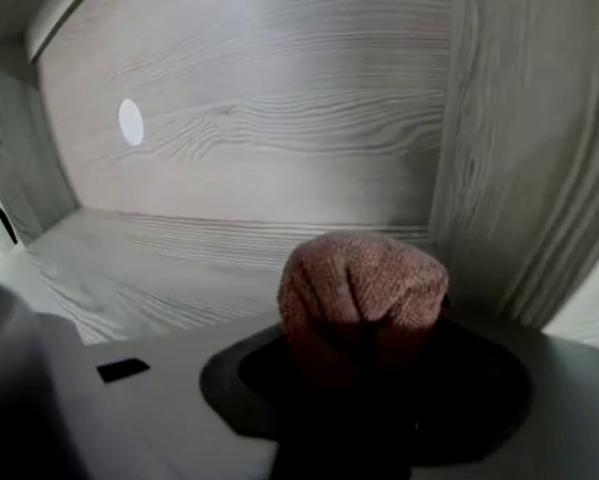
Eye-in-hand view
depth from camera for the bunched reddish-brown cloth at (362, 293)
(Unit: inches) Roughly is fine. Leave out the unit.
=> 3
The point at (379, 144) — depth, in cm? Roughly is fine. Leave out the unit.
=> 14
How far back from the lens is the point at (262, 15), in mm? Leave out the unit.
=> 104
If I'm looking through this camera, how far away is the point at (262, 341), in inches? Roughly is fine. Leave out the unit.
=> 4
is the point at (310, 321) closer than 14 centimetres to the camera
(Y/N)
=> Y
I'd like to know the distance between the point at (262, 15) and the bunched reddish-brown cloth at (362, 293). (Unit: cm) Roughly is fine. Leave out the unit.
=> 18
